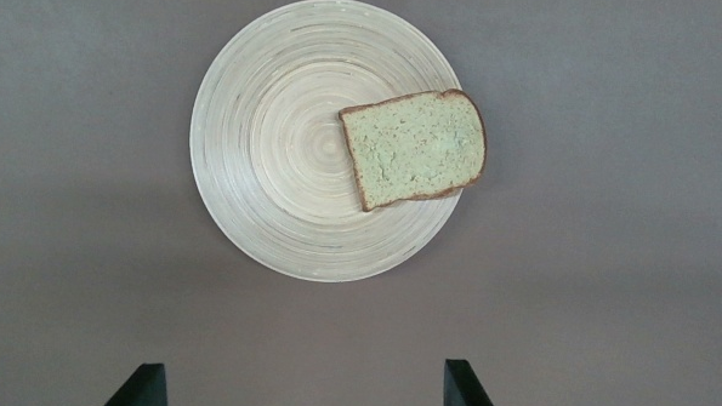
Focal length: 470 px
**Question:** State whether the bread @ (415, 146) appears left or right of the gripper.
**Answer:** right

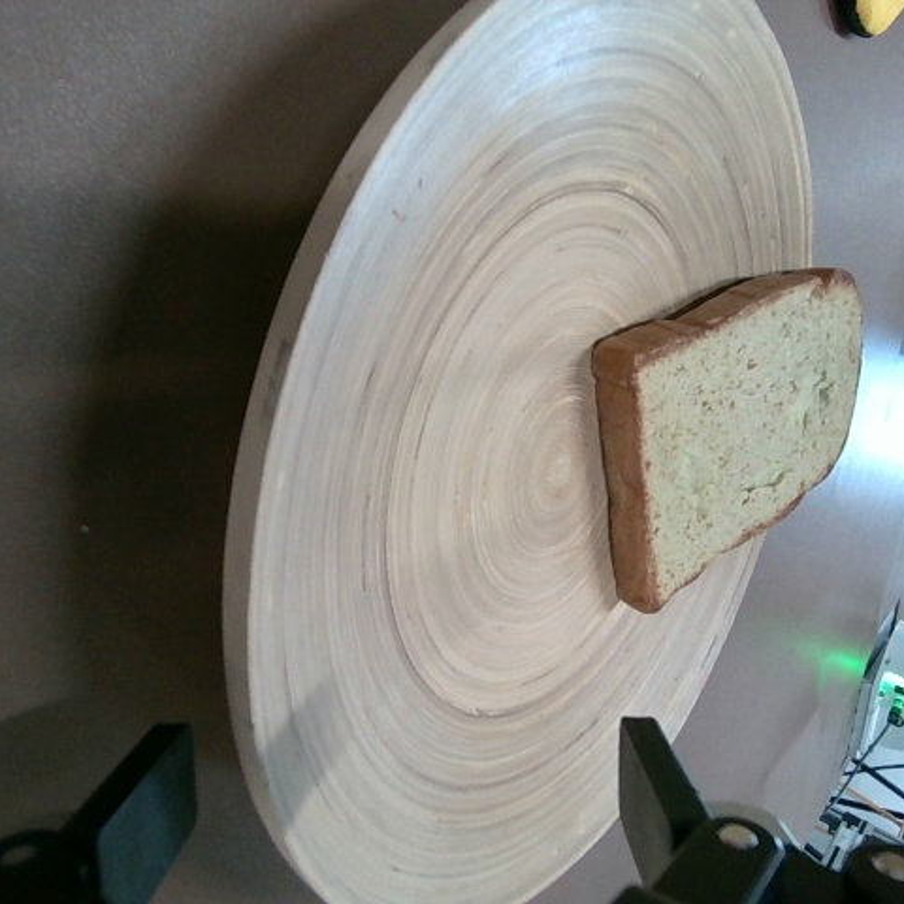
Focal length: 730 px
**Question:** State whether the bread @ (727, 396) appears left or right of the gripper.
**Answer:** right

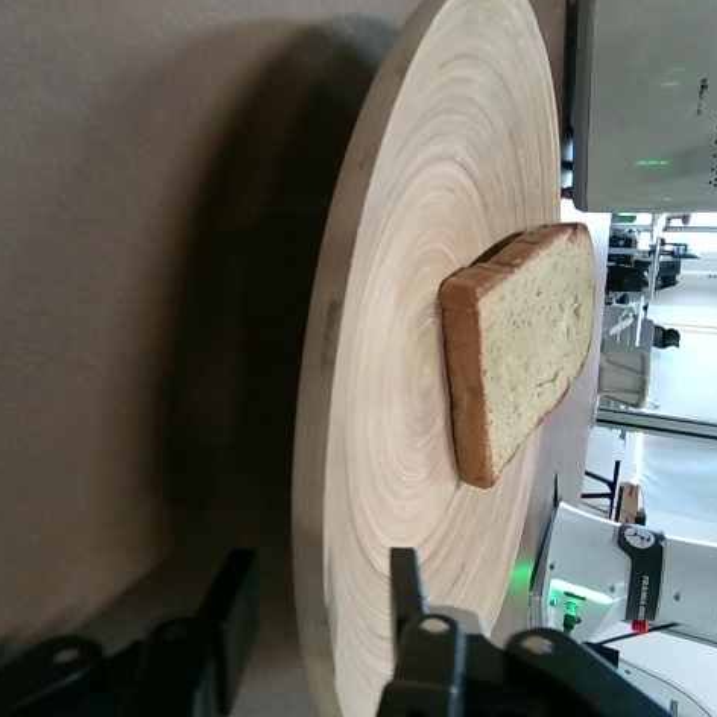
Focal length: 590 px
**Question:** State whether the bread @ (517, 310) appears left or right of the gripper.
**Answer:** right

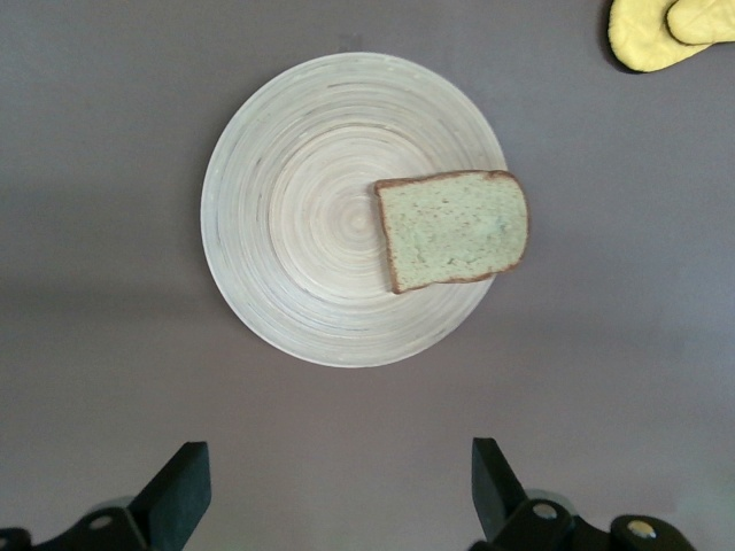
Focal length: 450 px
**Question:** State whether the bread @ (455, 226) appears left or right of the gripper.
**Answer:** right

